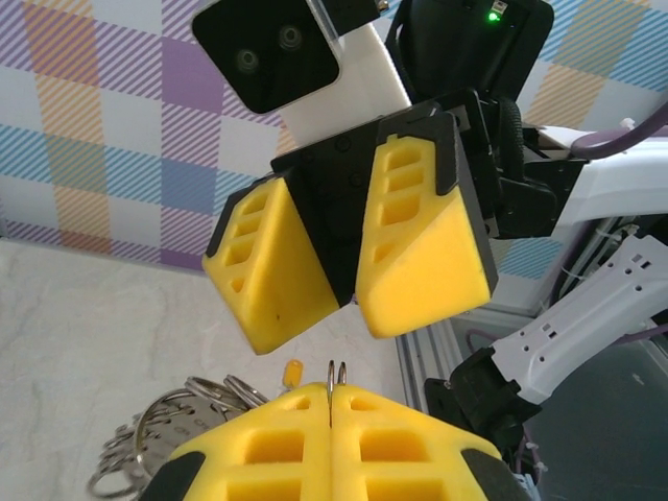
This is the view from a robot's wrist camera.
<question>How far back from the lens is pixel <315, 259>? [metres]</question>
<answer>0.159</answer>
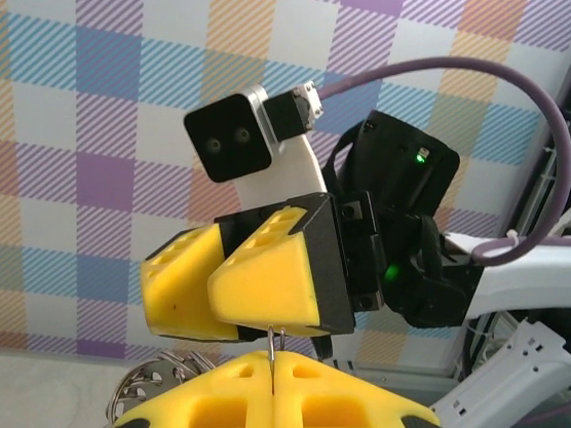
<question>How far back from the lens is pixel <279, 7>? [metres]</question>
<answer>0.558</answer>
